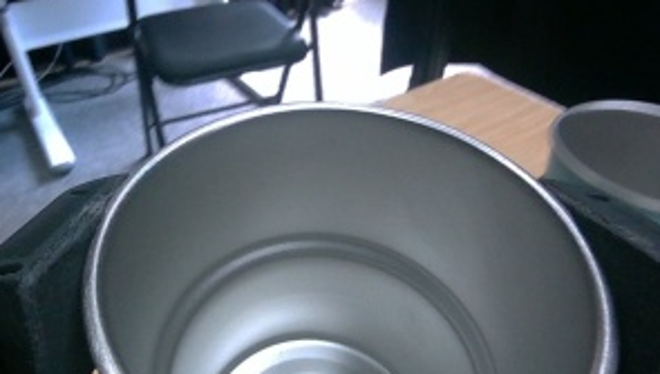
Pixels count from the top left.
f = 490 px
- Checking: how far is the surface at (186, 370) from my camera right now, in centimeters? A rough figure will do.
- 10 centimeters from the camera.
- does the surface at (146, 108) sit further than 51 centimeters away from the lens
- yes
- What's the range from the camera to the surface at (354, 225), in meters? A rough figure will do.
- Around 0.11 meters.
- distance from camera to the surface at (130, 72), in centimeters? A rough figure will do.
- Looks like 193 centimeters.
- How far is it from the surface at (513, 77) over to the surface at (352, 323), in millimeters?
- Best guess: 1485 millimeters.
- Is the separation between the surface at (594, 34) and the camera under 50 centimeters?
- no
